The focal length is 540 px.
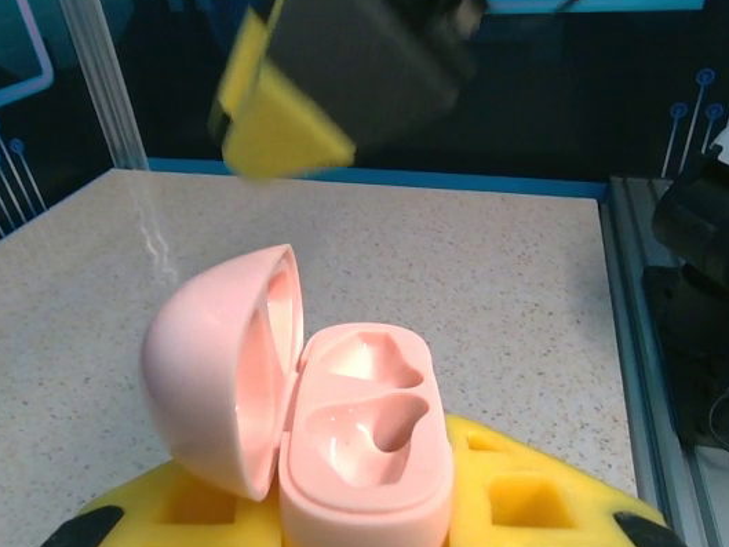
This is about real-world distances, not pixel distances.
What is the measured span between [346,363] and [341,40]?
3.71 inches

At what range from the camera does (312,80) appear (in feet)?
0.467

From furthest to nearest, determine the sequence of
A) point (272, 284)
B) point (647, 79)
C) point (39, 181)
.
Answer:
point (39, 181), point (647, 79), point (272, 284)

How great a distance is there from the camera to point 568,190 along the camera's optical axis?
2.247 feet

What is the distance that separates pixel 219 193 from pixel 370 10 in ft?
2.041

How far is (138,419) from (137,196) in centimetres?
42.2

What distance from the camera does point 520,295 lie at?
498mm

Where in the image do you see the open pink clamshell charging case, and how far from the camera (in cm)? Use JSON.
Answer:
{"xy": [358, 434], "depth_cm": 6.9}

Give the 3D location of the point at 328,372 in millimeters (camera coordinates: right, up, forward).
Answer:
(-5, -14, 77)

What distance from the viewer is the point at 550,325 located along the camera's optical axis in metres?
0.461

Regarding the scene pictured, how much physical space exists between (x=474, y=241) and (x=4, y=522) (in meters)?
0.464

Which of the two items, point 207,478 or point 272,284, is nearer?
point 207,478

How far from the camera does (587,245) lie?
558mm

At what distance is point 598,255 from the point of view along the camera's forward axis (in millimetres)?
543

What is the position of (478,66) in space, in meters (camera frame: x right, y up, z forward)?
(0.141, 0.255, 0.653)

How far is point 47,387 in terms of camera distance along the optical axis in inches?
17.38

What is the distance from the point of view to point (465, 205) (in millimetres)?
647

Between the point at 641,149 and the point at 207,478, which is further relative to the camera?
the point at 641,149
